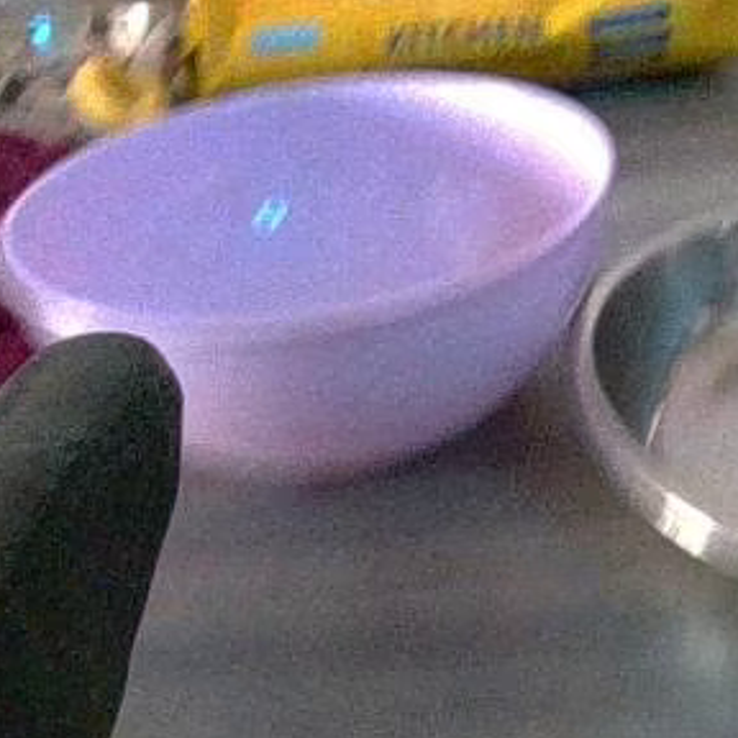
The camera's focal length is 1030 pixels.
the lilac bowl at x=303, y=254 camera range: 28.4 centimeters
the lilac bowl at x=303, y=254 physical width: 11.8 centimeters
